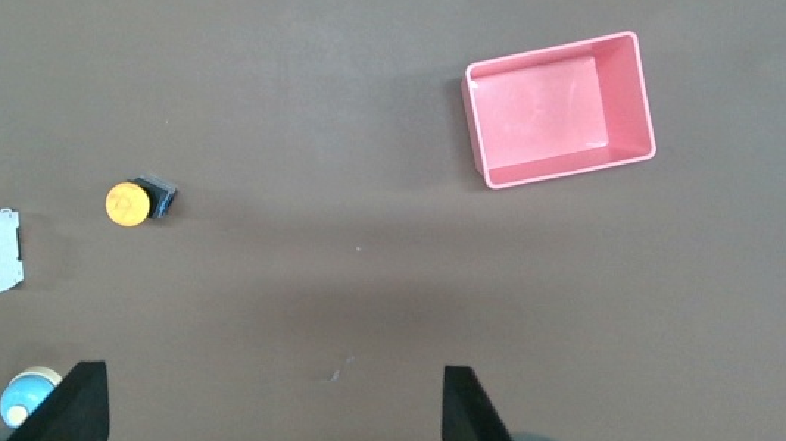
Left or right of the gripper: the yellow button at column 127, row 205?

I'd say left.

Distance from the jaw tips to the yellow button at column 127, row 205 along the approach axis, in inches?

13.3 inches or so.

